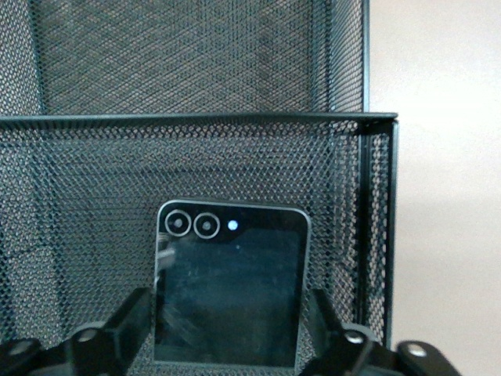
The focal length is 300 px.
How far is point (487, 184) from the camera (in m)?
0.28
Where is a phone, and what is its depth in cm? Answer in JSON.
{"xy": [230, 260], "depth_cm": 15.2}
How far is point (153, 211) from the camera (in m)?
0.27
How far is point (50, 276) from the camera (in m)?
0.27
